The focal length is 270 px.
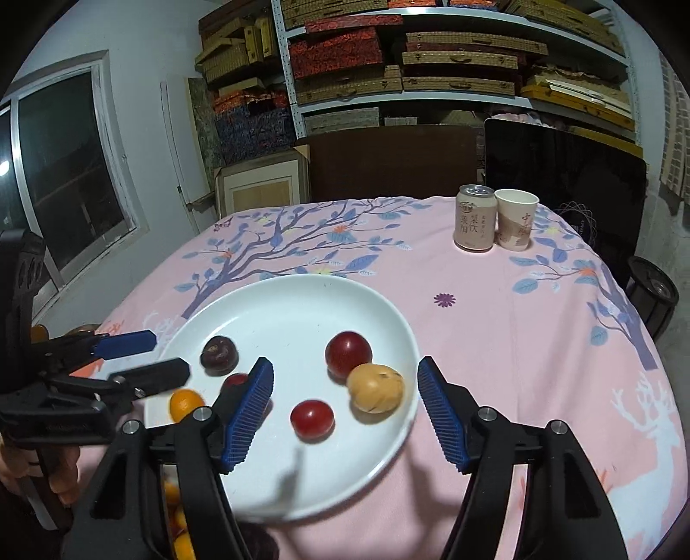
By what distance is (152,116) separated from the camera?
910 millimetres

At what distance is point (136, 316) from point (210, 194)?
139.9 cm

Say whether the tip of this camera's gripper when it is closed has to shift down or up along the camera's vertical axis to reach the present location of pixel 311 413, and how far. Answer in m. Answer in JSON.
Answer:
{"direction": "down", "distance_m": 0.047}

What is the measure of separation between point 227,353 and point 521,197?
458 mm

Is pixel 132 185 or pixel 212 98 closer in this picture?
pixel 132 185

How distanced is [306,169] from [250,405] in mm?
1345

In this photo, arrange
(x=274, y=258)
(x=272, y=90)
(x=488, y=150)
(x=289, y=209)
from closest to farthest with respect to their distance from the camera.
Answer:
(x=274, y=258) → (x=289, y=209) → (x=488, y=150) → (x=272, y=90)

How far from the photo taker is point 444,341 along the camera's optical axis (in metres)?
0.246

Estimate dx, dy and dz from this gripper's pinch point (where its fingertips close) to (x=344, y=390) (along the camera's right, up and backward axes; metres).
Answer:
(-0.003, -0.044, -0.083)

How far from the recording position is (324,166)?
123.9 cm

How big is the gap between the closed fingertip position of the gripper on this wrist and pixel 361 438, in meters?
0.082

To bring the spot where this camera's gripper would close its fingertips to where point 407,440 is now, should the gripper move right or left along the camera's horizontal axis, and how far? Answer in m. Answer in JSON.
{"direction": "right", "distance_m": 0.044}

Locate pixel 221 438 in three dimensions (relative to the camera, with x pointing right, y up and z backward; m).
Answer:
(-0.039, -0.044, -0.066)

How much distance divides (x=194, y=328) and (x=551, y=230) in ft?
1.905

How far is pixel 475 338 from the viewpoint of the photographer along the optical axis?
0.787 ft

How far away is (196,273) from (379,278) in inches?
13.35

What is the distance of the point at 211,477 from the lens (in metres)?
0.049

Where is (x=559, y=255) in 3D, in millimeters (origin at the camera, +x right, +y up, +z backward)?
(331, 60, -313)

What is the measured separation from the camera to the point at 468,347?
9.16 inches

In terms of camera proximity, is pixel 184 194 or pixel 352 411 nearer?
pixel 352 411

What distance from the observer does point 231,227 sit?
0.599 metres

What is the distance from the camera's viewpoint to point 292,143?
1.302 meters

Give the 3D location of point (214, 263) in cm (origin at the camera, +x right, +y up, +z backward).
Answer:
(-25.2, 5.7, -45.9)

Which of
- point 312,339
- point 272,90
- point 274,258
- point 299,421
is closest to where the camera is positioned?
point 299,421

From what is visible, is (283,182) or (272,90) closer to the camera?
(283,182)

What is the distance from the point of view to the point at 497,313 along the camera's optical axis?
0.259m

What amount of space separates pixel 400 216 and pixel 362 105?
0.988 meters
